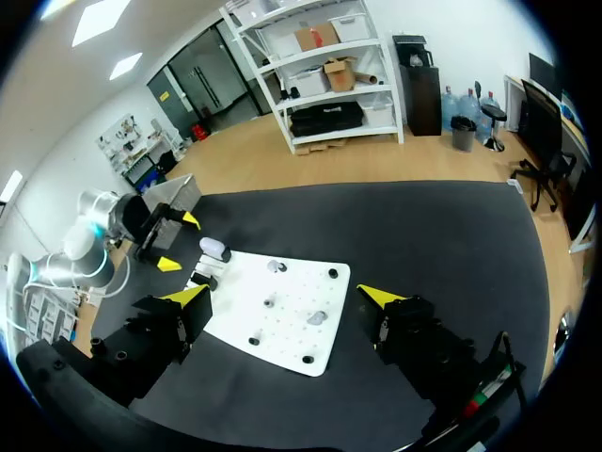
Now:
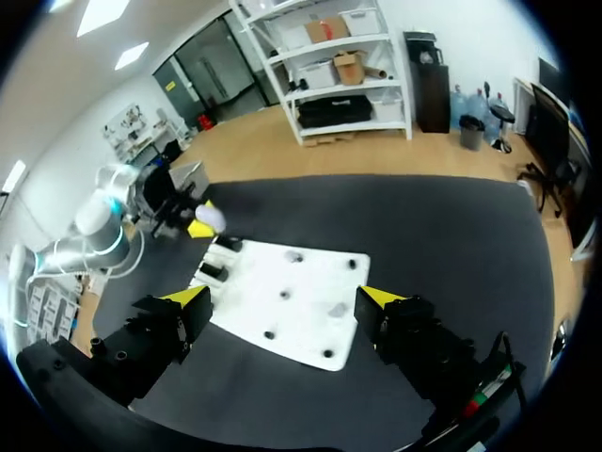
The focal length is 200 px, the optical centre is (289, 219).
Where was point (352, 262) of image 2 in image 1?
[333, 271]
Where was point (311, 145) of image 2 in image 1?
[304, 153]
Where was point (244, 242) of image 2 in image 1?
[232, 253]
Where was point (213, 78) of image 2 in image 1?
[206, 88]
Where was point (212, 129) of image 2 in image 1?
[206, 139]
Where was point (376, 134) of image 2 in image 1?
[368, 139]
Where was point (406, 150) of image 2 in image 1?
[398, 154]
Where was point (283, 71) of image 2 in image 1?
[275, 79]
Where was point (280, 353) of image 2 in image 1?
[265, 359]
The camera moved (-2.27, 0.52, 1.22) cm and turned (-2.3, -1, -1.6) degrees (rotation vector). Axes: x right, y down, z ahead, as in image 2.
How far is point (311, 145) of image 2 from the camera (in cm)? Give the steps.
In image 1: (304, 153)
Lens distortion: small
Without the rotation = (304, 153) rotated by (2.3, 1, 1.6) degrees = (310, 144)
Disparity in x = 310 − 311 = -1 px, too small to triangulate
Depth by eye ≈ 196.4 cm
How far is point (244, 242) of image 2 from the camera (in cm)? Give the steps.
In image 1: (232, 253)
Lens distortion: small
Without the rotation = (232, 253) rotated by (2.3, 1, 1.6) degrees = (235, 243)
Disparity in x = 235 − 244 = -9 px, too small to triangulate
Depth by eye ≈ 35.8 cm
